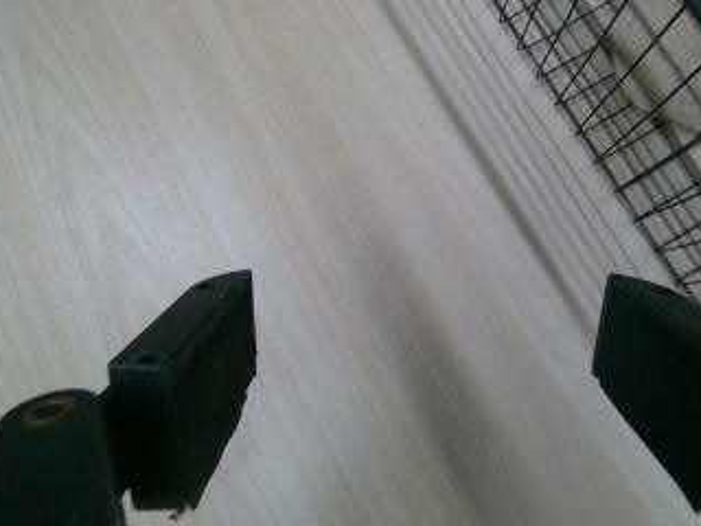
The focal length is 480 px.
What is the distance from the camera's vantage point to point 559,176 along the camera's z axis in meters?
0.175

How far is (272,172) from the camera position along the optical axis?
18.7 cm

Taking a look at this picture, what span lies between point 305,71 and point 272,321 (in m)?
0.099

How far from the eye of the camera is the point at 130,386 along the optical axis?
0.217ft

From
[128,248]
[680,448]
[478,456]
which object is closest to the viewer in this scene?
[680,448]

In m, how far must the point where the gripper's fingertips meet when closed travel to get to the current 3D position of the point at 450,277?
0.067

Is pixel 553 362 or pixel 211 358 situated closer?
pixel 211 358

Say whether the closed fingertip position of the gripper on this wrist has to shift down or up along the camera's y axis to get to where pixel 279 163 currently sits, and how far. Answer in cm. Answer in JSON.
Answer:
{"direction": "up", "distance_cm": 4.5}

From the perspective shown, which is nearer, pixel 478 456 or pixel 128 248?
pixel 478 456

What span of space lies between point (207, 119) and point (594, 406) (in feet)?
0.597

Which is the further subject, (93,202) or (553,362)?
(93,202)

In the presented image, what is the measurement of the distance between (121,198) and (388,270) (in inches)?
4.27

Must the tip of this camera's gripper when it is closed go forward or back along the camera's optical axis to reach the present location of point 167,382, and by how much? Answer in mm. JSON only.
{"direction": "back", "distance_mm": 46}

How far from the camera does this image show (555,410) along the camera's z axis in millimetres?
165

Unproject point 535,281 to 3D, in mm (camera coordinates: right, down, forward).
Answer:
(68, 7, 171)

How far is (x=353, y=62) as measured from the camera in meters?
0.189

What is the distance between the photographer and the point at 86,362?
0.603ft

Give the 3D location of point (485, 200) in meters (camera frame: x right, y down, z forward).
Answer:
(0.051, -0.024, 0.177)

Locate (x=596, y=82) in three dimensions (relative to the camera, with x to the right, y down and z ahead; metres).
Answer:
(0.095, -0.070, 0.177)

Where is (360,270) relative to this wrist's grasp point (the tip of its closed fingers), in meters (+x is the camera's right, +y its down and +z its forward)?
(-0.012, -0.004, 0.067)

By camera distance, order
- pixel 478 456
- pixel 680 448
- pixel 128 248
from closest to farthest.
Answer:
pixel 680 448 < pixel 478 456 < pixel 128 248

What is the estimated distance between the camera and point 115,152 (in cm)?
19.4

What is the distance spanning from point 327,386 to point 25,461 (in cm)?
12.4

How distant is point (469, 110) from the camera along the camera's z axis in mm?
182

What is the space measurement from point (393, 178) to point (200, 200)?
0.246ft

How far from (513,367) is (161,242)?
14.0cm

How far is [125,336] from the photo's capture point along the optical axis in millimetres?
184
